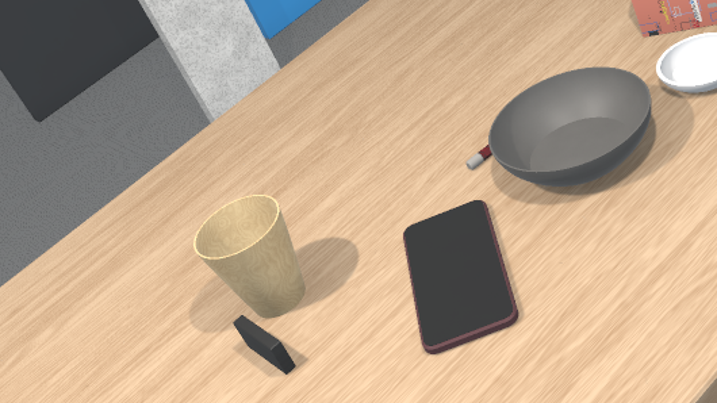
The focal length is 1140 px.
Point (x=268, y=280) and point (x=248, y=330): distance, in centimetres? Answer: 4.3
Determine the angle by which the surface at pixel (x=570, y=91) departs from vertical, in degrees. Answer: 31
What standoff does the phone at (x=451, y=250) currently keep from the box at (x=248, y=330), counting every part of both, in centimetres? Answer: 10.1
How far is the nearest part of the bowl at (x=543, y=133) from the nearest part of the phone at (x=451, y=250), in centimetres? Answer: 3.2
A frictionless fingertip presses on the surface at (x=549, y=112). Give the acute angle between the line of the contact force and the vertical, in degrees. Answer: 48
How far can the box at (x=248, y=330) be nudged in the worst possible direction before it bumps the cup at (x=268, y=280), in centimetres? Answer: 1.7
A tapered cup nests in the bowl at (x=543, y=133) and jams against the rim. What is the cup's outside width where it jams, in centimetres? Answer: 13.4
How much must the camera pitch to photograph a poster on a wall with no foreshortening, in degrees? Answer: 33
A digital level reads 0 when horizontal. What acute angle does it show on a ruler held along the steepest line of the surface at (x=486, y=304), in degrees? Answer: 0
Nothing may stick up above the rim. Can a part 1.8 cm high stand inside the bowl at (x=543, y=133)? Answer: yes
